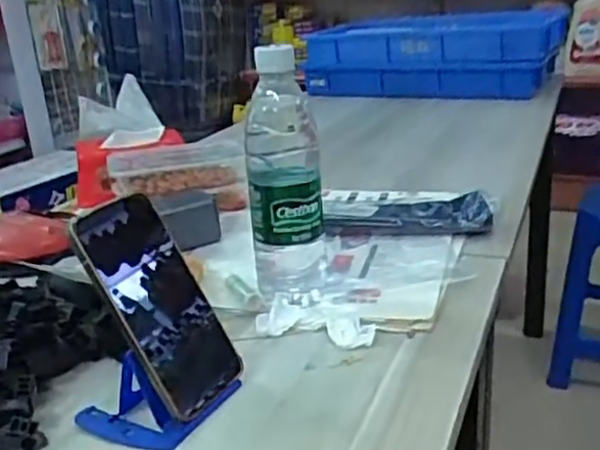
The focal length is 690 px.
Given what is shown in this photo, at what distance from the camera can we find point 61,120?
2.466 metres

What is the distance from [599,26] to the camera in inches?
85.11

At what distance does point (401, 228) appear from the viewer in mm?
723

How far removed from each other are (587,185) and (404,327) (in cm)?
198.3

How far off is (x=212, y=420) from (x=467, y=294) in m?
0.257

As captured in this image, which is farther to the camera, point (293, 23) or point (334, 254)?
point (293, 23)

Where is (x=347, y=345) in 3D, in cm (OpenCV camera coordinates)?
(3.8, 9.6, 55.2)

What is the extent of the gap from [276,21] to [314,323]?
2.449 metres

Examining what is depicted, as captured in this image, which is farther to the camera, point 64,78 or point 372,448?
point 64,78

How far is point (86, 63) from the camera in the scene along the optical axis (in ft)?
8.567

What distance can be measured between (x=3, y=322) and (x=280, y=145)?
270 millimetres

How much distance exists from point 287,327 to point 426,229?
0.218 meters

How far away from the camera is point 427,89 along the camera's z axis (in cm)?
141.4

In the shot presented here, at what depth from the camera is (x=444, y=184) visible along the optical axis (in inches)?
43.34

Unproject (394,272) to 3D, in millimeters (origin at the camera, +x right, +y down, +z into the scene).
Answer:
(89, 45, 651)

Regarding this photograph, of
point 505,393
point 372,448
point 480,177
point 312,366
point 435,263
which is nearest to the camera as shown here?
point 372,448

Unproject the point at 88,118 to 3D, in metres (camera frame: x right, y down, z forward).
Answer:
(-0.699, -0.353, 2.285)

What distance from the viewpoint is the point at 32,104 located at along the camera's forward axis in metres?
2.464

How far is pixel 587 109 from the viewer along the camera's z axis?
8.174 feet

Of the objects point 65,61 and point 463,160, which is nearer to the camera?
point 463,160

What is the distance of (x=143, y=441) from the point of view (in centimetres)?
46.6

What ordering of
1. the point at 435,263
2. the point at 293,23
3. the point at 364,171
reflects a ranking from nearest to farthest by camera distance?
the point at 435,263 < the point at 364,171 < the point at 293,23

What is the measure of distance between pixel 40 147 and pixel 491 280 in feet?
7.434
